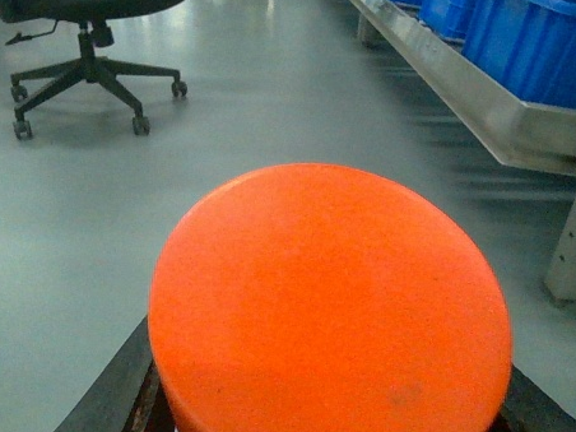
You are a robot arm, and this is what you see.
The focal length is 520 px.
i need the depth for the point at (x=163, y=291)
Measure in centimetres. -> 6.4 cm.
Order the orange-capped capacitor located at (x=330, y=328) and the point at (x=437, y=87) by distance to the camera: which is closest? -> The orange-capped capacitor located at (x=330, y=328).
Quick one: depth of the point at (x=170, y=286)? Measure in centimetres. -> 6.4 cm.
